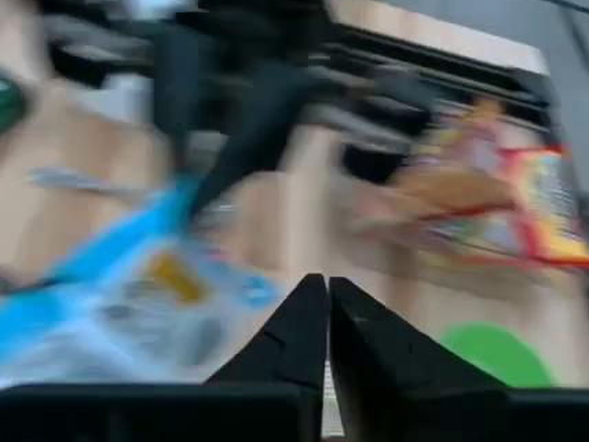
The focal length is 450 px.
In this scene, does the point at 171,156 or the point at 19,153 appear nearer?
the point at 171,156

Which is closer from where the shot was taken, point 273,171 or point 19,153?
point 273,171

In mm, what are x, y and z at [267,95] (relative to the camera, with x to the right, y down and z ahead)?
(-11, -49, 174)

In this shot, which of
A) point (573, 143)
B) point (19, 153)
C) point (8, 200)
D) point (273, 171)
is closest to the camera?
point (273, 171)

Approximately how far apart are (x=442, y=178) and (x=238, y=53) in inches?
8.19

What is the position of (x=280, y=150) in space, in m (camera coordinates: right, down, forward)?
(-0.007, -0.032, 0.201)

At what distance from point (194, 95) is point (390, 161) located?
108mm

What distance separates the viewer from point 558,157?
43.5 cm

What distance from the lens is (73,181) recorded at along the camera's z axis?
394mm

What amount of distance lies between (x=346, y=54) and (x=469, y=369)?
55.4 centimetres

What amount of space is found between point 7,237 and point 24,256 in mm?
23

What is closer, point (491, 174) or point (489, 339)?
point (491, 174)

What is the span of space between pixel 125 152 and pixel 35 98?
10.9cm

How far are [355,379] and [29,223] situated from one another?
370 millimetres

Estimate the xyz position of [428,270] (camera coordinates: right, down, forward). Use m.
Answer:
(0.129, 0.048, 0.434)

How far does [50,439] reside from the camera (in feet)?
0.114

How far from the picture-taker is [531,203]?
395 mm

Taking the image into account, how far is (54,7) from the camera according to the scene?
7.51 inches

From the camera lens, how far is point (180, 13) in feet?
0.608

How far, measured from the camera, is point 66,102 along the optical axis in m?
0.438

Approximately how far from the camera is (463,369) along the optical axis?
6.3 cm

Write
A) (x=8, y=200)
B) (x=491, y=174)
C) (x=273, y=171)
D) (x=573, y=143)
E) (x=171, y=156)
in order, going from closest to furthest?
(x=171, y=156)
(x=273, y=171)
(x=491, y=174)
(x=8, y=200)
(x=573, y=143)

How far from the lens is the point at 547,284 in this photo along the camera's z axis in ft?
1.438
